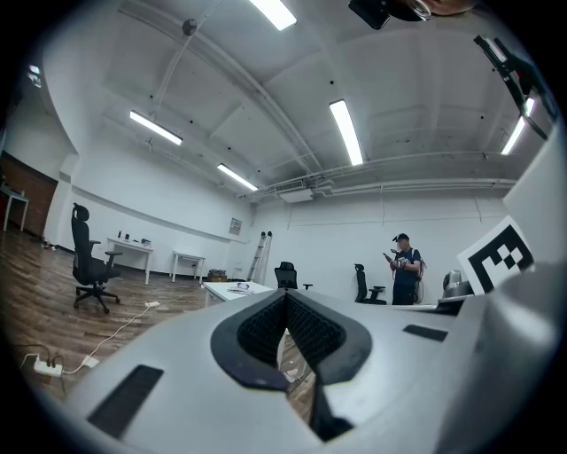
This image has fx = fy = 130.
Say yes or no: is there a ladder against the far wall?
Yes, there is.
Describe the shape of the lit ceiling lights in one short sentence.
The ceiling lights are long, thin rectangles.
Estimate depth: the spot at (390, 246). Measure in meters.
2.39 meters.
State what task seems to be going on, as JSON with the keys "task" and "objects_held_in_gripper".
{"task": "unclear; the gripper is facing a room with desks and chairs", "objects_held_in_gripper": "none visible"}
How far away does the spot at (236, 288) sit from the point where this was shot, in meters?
1.02 meters.
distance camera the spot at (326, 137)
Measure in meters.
2.39 meters.
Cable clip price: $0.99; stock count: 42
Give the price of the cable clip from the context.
$0.99
